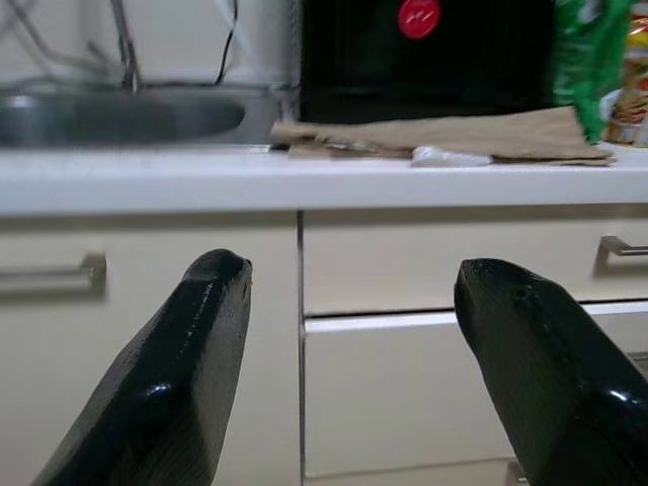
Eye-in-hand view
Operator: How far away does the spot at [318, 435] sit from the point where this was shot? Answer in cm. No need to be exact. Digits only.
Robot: 51
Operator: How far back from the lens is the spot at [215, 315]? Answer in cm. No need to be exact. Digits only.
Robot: 7
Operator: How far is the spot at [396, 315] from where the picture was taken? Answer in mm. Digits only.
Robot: 443
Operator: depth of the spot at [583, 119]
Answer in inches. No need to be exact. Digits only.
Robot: 18
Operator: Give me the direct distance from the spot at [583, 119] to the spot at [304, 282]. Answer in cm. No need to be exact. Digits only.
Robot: 37
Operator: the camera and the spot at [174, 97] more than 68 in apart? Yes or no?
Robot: No
